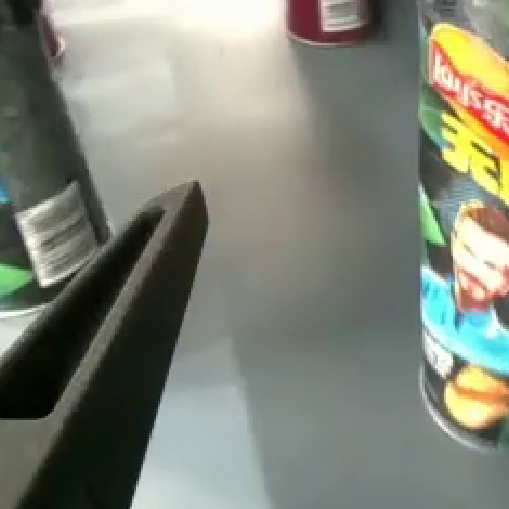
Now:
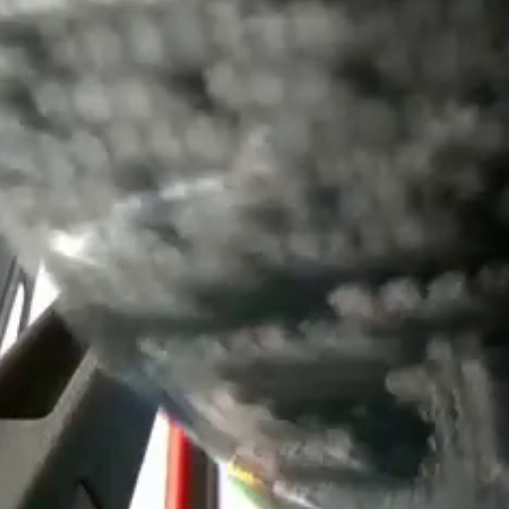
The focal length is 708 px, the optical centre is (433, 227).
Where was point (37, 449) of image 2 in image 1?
on the gripper
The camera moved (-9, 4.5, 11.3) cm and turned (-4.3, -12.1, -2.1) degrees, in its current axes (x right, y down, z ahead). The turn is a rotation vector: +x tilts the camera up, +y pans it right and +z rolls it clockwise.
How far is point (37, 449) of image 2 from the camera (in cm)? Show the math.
Match in image 1: it moves with the camera, so can't triangulate
Depth: about 7.1 cm
